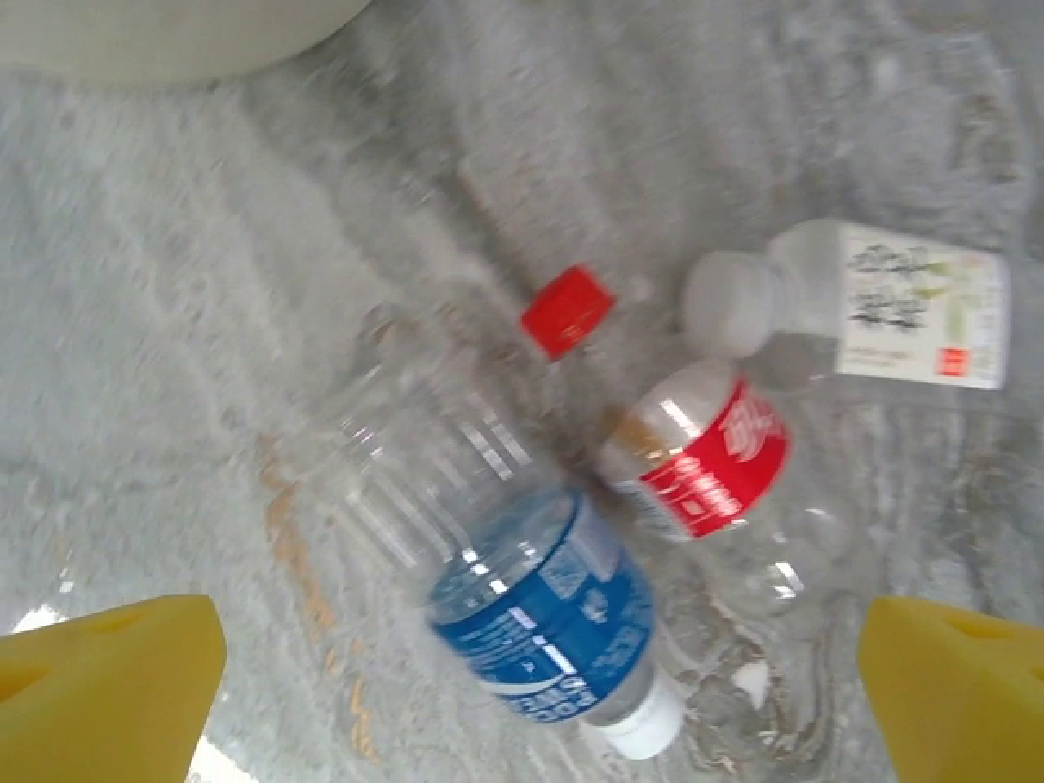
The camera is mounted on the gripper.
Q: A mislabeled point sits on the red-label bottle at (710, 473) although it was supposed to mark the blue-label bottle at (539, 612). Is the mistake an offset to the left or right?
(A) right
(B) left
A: (A) right
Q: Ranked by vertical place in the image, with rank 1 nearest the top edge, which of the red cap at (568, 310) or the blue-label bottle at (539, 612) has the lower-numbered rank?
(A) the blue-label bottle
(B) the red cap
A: (B) the red cap
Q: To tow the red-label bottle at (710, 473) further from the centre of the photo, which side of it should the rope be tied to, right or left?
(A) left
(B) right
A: (B) right
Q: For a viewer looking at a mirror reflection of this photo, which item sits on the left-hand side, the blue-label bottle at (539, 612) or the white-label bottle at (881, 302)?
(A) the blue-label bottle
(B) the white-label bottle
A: (B) the white-label bottle
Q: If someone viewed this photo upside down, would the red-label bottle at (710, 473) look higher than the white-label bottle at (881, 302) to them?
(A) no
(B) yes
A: (B) yes
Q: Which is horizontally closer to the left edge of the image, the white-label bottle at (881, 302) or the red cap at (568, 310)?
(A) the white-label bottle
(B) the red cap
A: (B) the red cap
